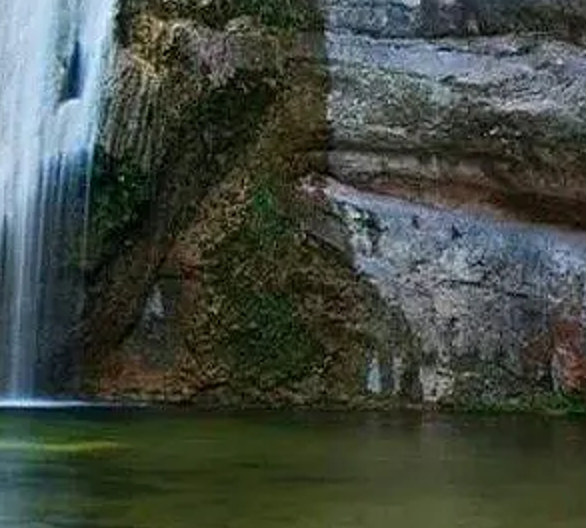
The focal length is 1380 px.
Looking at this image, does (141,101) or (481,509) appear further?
(141,101)

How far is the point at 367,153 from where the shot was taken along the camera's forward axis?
16.9 meters

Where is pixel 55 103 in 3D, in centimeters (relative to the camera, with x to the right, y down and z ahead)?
(-294, -199, 1683)

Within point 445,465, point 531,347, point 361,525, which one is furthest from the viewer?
point 531,347

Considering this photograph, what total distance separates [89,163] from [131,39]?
169 centimetres

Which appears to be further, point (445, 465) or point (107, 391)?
point (107, 391)

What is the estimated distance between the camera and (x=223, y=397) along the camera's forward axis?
54.3 ft

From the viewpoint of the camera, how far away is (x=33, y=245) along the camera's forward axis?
636 inches

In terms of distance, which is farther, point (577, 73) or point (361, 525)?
point (577, 73)

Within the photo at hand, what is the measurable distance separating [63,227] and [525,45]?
6.02 metres

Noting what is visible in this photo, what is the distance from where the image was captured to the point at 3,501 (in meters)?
8.34

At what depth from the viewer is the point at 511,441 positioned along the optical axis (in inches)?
486

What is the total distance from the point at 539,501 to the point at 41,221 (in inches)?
352

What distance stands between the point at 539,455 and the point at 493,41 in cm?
726

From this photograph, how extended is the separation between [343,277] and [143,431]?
4608mm

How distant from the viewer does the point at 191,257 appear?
54.6 ft

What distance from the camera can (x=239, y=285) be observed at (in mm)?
16629

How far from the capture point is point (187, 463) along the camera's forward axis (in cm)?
1040

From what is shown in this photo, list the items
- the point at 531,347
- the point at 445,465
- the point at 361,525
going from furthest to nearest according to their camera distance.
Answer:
the point at 531,347
the point at 445,465
the point at 361,525

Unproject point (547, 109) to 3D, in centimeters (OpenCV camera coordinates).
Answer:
(291, -178, 1589)

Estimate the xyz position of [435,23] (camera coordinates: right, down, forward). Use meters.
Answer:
(1.80, -3.05, 17.43)

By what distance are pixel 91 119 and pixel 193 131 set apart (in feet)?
4.08

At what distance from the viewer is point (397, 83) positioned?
667 inches
